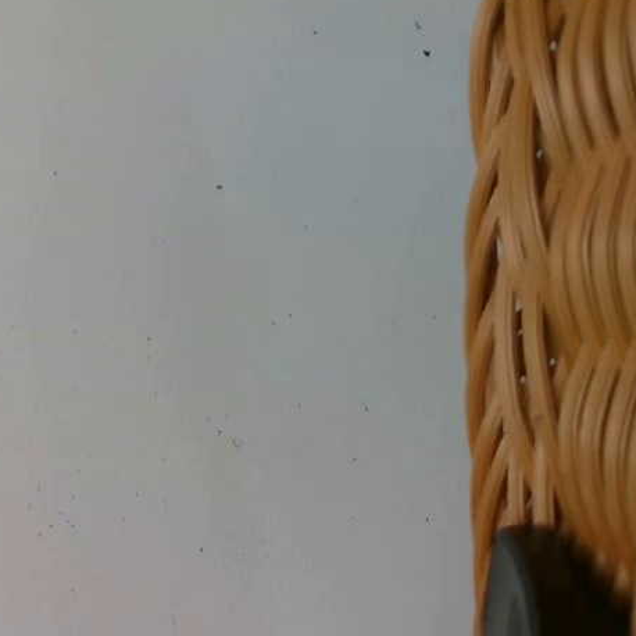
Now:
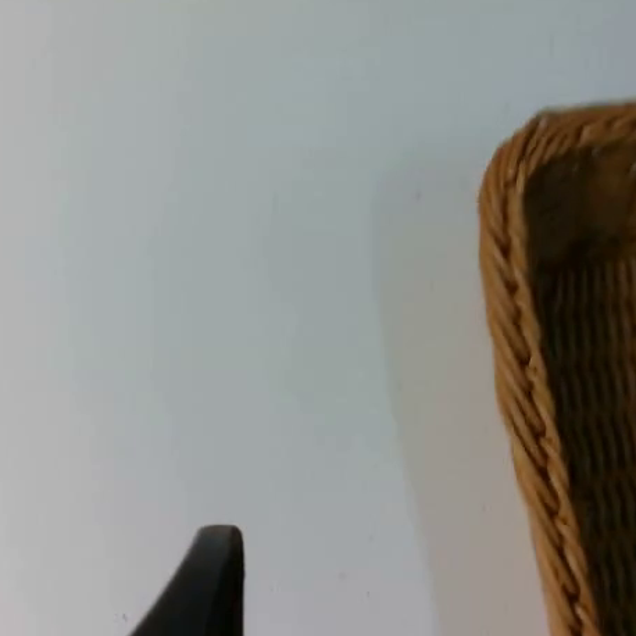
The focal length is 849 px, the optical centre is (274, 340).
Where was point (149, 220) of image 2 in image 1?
out of view
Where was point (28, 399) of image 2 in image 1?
out of view
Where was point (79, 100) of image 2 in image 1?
out of view
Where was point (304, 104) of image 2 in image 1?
out of view
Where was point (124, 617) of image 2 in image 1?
out of view
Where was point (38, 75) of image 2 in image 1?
out of view
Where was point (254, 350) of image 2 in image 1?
out of view
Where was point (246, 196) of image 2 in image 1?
out of view
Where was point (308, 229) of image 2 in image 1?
out of view
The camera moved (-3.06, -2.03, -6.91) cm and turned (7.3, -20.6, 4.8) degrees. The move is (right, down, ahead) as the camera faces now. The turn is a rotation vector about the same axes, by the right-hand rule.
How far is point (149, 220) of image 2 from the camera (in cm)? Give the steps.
In image 1: out of view, so can't triangulate
Depth by eye: about 34.4 cm
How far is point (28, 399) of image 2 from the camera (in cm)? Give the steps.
In image 1: out of view, so can't triangulate
Depth by eye: about 33.2 cm
